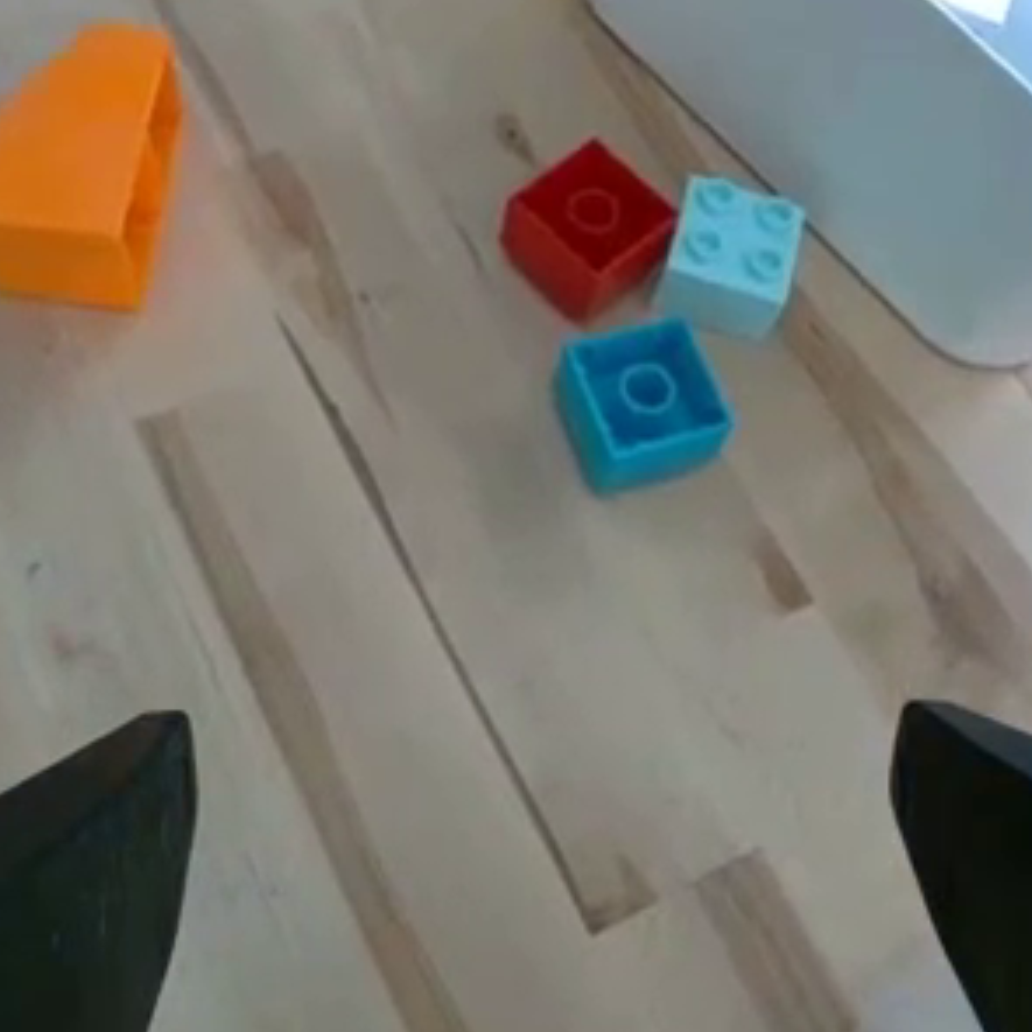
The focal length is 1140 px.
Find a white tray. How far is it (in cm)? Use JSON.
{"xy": [1030, 148], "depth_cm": 24.4}
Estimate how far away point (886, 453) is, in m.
0.29
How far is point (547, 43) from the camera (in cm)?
33.4
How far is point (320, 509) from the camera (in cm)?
27.4
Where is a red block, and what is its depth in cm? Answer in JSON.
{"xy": [589, 225], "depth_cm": 29.4}
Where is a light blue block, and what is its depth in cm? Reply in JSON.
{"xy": [739, 253], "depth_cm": 28.9}
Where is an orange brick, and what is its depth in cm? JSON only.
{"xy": [50, 173], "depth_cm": 26.5}
